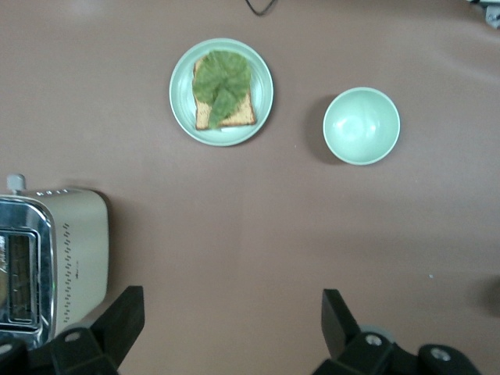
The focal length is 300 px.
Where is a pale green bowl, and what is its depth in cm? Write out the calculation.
Position in the image: (362, 117)
Edge pixels: (361, 87), (361, 164)
Apparent span = 164 − 87 = 77 px
True span ≈ 13.6 cm
Depth = focal length × true span / apparent span = 300 × 13.6 / 77 = 53.0 cm
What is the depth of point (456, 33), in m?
0.56
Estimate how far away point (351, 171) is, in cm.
59.5
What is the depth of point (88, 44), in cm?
60.2
